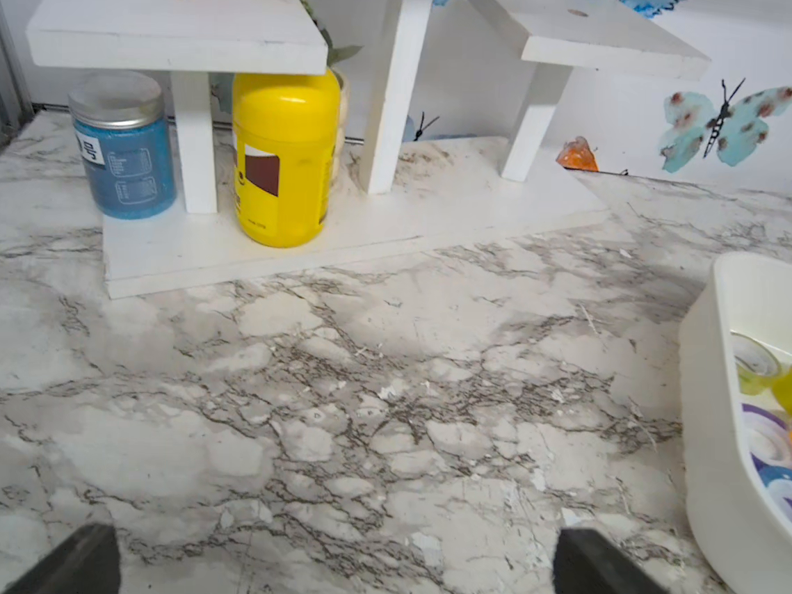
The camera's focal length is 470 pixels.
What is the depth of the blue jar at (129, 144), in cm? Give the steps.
Real span ~ 6.0 cm
Endpoints: (79, 152), (168, 138)
Span in the image = sqrt((168 - 79)**2 + (152 - 138)**2) = 90 px
Depth = focal length * real span / span in the image = 470 * 6.0 / 90 = 31.3 cm
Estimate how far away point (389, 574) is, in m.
0.23
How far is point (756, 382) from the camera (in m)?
0.33
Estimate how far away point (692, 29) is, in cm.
48.5
